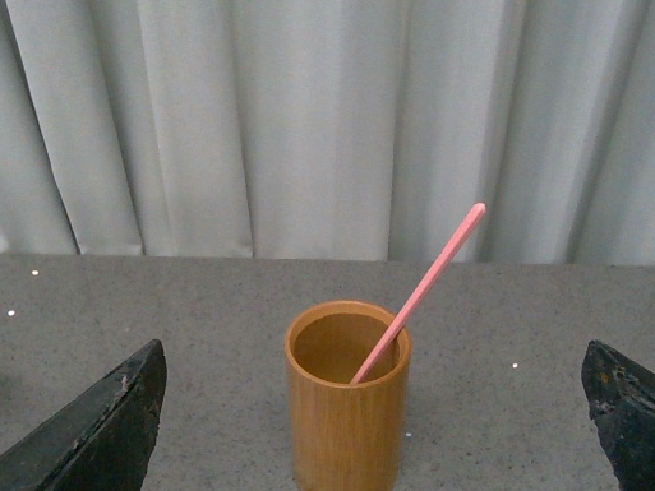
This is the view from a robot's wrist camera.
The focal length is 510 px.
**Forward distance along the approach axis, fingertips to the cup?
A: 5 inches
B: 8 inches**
A

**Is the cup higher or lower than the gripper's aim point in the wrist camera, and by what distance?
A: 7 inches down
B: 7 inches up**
A

